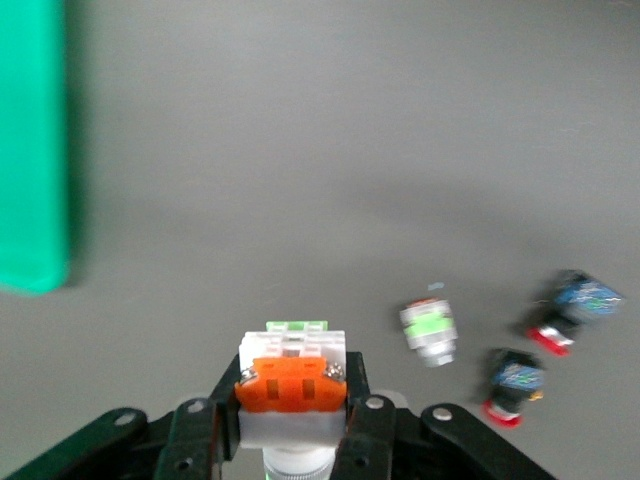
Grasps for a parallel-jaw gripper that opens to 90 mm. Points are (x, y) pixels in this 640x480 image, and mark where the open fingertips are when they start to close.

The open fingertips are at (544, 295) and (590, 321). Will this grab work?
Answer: Yes

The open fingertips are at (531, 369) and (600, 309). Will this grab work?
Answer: No

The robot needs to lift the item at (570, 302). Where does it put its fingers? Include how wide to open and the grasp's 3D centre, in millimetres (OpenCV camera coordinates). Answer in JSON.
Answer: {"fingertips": [[538, 286], [596, 328]], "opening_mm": 76, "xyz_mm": [237, 62, 372]}

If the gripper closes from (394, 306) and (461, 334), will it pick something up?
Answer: Yes

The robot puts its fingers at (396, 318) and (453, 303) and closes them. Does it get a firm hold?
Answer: Yes

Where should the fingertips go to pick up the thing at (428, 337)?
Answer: [[401, 333], [458, 321]]

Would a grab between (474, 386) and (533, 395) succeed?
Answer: Yes

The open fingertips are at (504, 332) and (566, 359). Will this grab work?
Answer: No

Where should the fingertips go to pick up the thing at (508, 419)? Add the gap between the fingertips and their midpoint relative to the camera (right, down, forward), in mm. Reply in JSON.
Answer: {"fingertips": [[485, 350], [551, 381]], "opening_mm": 80, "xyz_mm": [205, 128, 403]}

